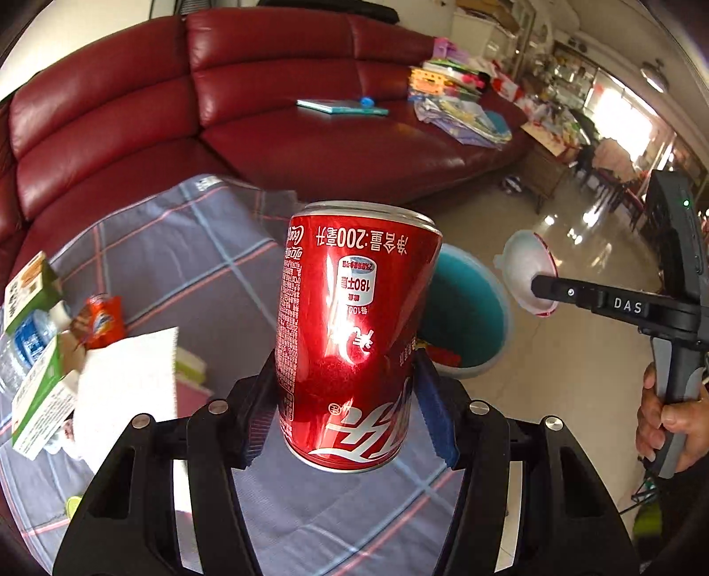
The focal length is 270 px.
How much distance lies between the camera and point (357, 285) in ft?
0.257

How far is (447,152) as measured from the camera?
790mm

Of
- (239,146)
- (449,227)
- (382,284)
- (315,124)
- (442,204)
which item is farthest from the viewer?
(449,227)

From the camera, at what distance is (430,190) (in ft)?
2.515

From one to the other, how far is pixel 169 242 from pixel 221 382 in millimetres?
209

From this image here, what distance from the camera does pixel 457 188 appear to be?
3.025ft

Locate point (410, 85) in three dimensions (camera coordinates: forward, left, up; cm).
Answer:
(109.8, -33.0, 104.6)

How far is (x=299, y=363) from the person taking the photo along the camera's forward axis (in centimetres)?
8.6

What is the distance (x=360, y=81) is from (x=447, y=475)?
1341 mm

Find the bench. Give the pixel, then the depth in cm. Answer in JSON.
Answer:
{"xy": [185, 256], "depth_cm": 29.4}

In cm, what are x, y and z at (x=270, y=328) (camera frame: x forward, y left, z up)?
(25.6, 7.4, -4.0)

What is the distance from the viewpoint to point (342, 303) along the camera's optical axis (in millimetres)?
79

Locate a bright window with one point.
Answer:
(620,107)

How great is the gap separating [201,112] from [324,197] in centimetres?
60.4

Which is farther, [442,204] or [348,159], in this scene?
[442,204]

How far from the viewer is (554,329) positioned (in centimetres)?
93.0

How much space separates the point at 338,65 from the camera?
87.9 centimetres

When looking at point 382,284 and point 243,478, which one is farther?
point 243,478

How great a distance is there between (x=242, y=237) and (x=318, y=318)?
0.279 metres
